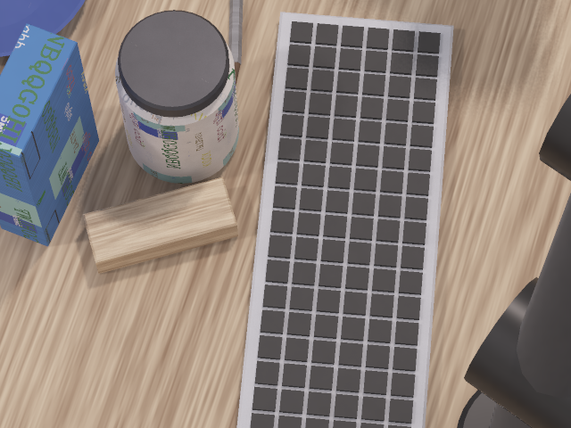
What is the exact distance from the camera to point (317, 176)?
1.56 m

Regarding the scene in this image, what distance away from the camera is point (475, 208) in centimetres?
156.6

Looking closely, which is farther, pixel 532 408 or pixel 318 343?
pixel 318 343

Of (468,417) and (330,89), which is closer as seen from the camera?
(468,417)

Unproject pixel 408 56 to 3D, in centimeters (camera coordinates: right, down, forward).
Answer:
(9.1, -11.6, 159.2)

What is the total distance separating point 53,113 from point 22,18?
7.88 inches

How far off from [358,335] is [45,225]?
9.26 inches

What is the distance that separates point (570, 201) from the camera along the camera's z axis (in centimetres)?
111.0

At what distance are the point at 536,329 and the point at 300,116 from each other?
1.308ft

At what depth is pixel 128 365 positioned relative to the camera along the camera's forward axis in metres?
1.52

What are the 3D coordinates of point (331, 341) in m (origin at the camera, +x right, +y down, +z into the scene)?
(0.032, 0.090, 1.511)

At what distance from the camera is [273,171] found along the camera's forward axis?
5.126ft

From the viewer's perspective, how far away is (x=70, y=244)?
1558mm

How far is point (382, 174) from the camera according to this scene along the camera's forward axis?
1.56 meters

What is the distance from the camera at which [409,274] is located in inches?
60.21

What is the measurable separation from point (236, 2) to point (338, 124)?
0.423 feet

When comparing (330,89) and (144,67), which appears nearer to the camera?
(144,67)
